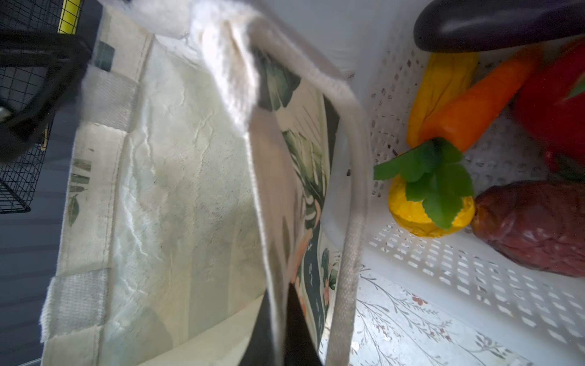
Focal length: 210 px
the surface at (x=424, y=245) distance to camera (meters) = 0.192
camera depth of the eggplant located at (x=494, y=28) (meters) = 0.157
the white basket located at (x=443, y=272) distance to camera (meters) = 0.154
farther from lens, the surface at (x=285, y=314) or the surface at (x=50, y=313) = surface at (x=50, y=313)
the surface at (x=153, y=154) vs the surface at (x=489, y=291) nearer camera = surface at (x=489, y=291)
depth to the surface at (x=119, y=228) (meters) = 0.178
